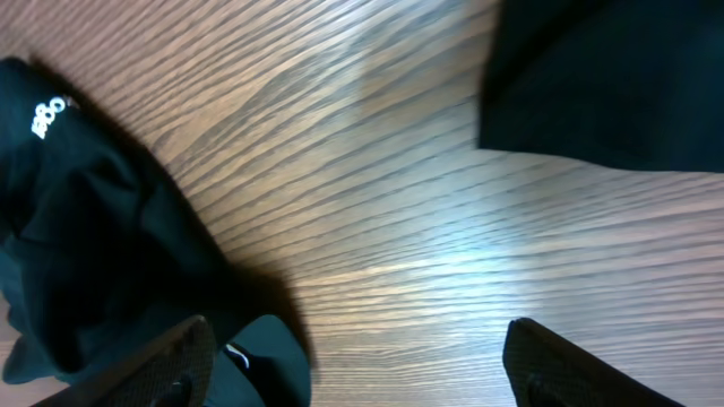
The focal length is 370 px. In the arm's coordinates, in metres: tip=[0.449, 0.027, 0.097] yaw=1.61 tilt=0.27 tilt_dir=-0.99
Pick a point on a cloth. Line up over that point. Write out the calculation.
Cloth: pixel (602, 95)
Where the gripper would land: (407, 165)
Offset right in the image ~ 0.070 m
Offset up in the image ~ 0.042 m
Image right, in the arm's axes = (cos(yaw), sin(yaw)) = (cos(1.61), sin(1.61)) = (-0.039, 0.999)
Image up, in the arm's axes = (-sin(yaw), cos(yaw)) = (-0.999, -0.039)
Move = offset right * image right + offset up * image up = 0.070 * (-0.039, 0.999) + 0.042 * (-0.999, -0.039) = (-0.045, 0.068) m
Goal = tip + move = (0.449, 0.027) + (-0.045, 0.068) = (0.404, 0.095) m
Distance to move = sqrt((-0.045)**2 + 0.068**2) = 0.082 m
Lined up to begin with (within 0.02 m)? 0.082 >= 0.02, so no
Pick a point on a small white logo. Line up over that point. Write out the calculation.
Small white logo: pixel (46, 112)
Where the gripper would land: (407, 165)
Offset right in the image ~ -0.191 m
Offset up in the image ~ 0.018 m
Image right, in the arm's axes = (cos(yaw), sin(yaw)) = (cos(1.61), sin(1.61)) = (-0.039, 0.999)
Image up, in the arm's axes = (-sin(yaw), cos(yaw)) = (-0.999, -0.039)
Move = offset right * image right + offset up * image up = -0.191 * (-0.039, 0.999) + 0.018 * (-0.999, -0.039) = (-0.011, -0.192) m
Goal = tip + move = (0.449, 0.027) + (-0.011, -0.192) = (0.438, -0.165) m
Distance to move = sqrt((-0.011)**2 + (-0.192)**2) = 0.192 m
Lined up to begin with (within 0.02 m)? 0.192 >= 0.02, so no
